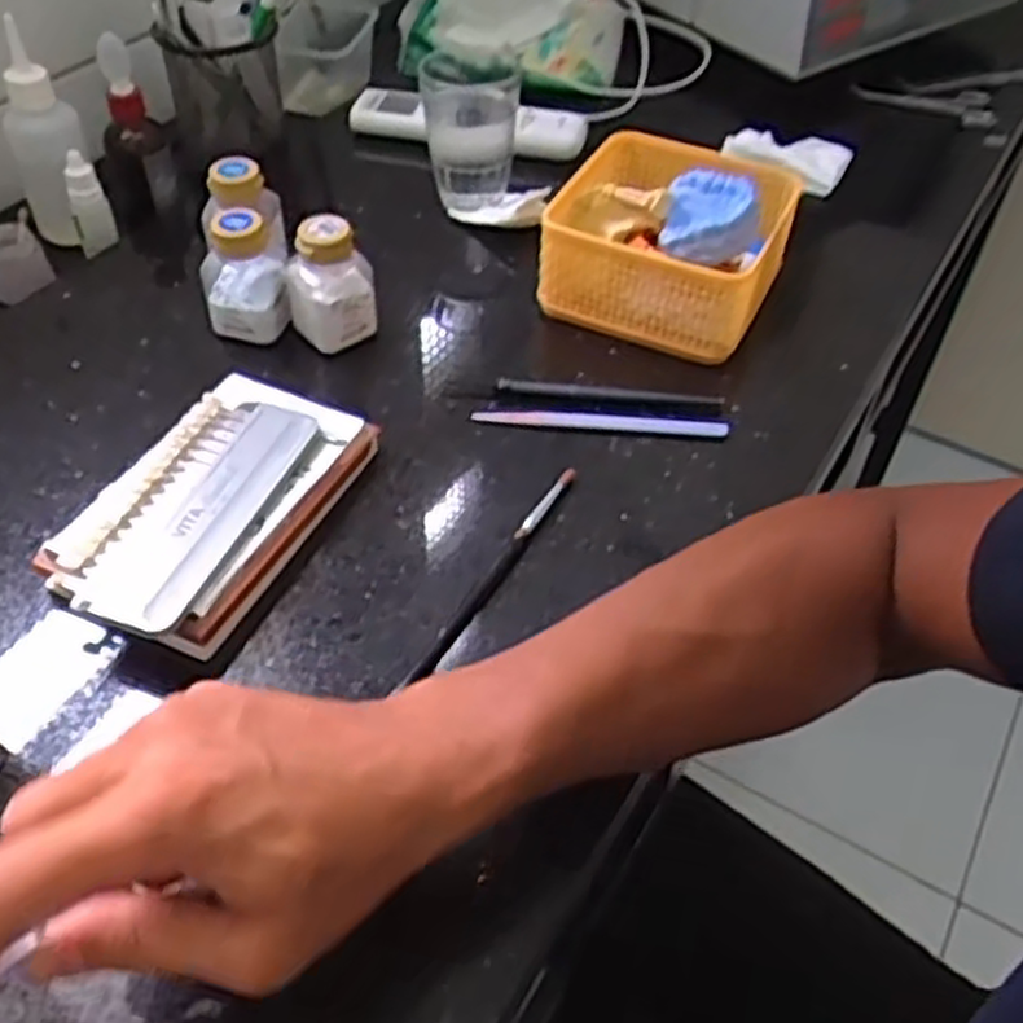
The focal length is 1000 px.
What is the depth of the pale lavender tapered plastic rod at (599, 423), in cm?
56.6
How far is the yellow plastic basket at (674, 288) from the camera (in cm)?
63.9
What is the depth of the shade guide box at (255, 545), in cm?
49.8
